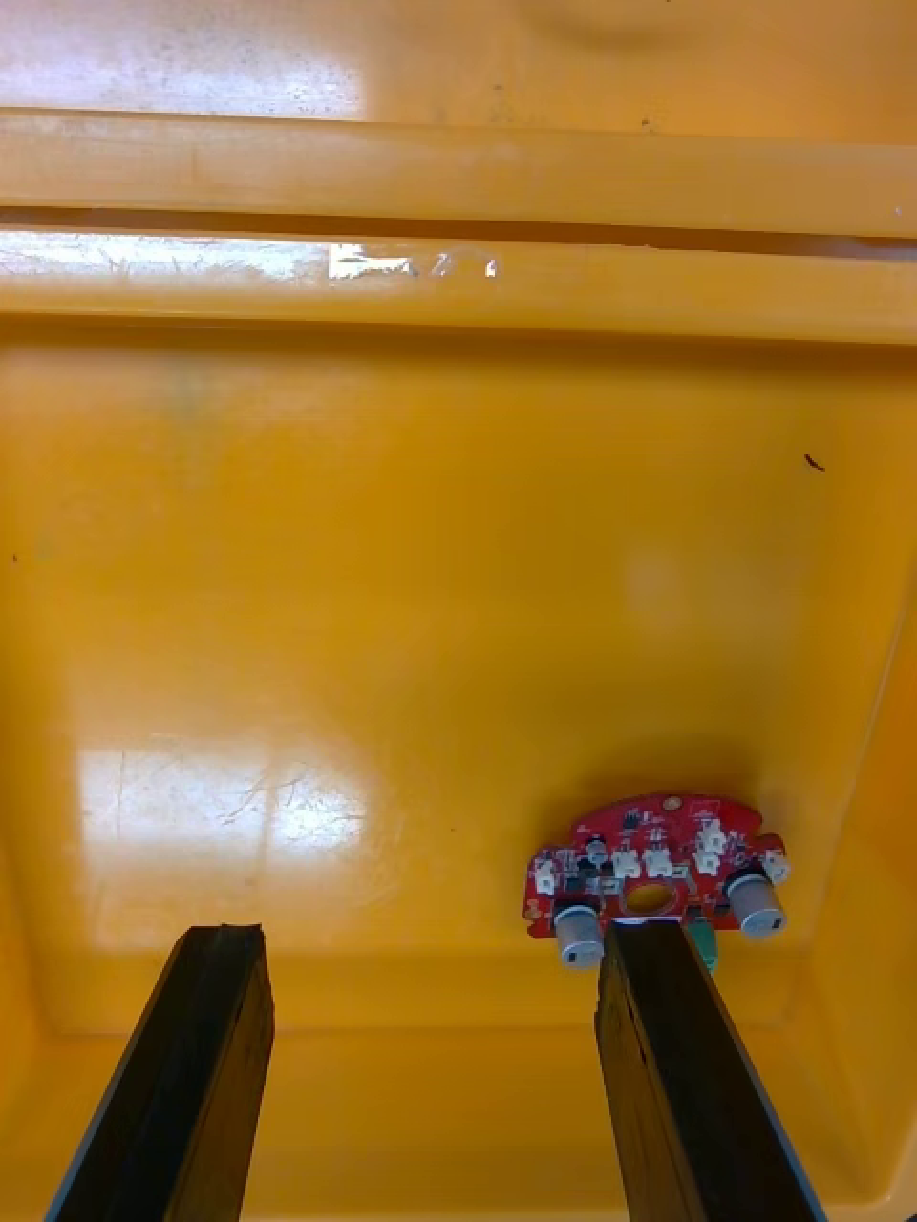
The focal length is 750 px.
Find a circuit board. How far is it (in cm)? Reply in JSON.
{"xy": [654, 854], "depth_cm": 25.4}
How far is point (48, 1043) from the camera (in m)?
0.291
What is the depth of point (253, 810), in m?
0.257
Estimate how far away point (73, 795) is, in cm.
25.2
